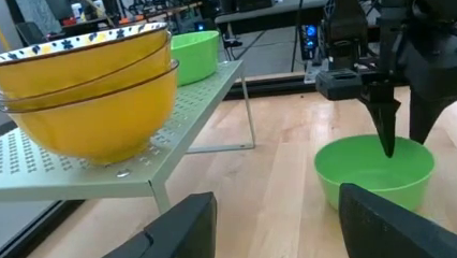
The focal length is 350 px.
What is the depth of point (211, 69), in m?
0.44
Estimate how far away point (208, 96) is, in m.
0.37
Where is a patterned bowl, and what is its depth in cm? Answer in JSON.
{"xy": [32, 71], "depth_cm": 18.3}
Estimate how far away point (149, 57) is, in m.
0.21
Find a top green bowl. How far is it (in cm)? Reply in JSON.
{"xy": [194, 45], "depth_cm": 41.1}
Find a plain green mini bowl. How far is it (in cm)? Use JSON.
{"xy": [352, 160], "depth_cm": 40.4}
